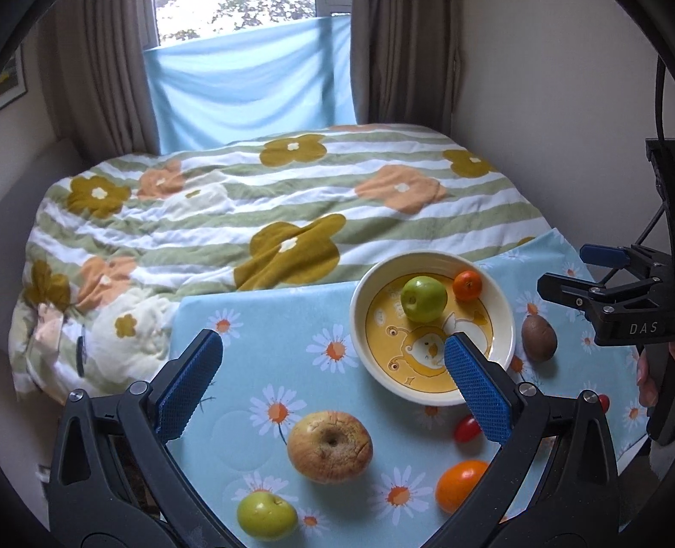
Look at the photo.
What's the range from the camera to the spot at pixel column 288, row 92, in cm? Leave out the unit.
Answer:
114.9
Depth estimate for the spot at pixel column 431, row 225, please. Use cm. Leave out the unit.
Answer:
68.6
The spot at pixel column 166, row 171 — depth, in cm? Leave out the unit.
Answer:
90.2
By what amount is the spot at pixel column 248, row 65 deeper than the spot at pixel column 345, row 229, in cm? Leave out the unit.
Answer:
32.7
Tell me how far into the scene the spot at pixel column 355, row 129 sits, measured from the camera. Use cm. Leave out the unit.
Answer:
107.1
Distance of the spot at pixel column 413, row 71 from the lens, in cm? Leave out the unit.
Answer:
101.8
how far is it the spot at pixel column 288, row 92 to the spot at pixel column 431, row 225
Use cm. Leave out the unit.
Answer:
108.8
